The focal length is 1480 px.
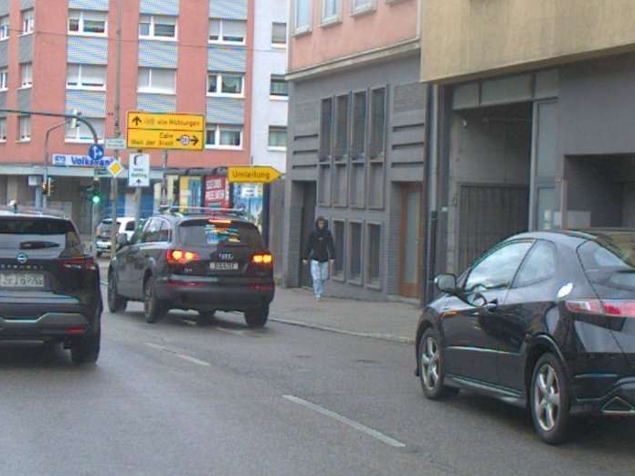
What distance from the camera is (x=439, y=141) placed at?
28.0 meters

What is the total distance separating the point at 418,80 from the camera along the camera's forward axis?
29.4m

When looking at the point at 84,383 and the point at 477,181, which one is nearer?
the point at 84,383

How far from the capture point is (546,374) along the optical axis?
35.2 ft

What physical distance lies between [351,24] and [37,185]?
47.7 meters

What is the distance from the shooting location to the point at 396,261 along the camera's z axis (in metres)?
30.7

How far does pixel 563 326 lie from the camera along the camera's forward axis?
32.2 ft

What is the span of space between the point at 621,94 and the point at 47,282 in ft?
33.9

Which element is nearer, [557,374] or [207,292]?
[557,374]

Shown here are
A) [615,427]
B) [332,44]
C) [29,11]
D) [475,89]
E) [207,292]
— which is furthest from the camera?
[29,11]

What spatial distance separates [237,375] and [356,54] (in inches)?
736

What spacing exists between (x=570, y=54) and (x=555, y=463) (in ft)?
43.6

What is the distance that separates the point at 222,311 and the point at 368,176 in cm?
989

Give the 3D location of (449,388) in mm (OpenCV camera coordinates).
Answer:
(1108, 1217, 12695)

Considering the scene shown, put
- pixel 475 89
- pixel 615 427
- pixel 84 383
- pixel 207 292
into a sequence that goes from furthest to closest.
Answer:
1. pixel 475 89
2. pixel 207 292
3. pixel 84 383
4. pixel 615 427

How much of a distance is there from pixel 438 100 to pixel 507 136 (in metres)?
1.50

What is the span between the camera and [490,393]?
11714 millimetres

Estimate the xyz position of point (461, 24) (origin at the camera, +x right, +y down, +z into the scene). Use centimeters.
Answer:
(252, -358, 2603)

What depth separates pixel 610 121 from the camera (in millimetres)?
21808

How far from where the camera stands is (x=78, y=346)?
15054mm

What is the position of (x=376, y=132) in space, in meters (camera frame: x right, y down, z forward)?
(1.26, -2.14, 31.72)

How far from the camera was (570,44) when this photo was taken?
21951 millimetres

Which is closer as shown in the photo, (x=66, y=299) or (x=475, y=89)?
(x=66, y=299)
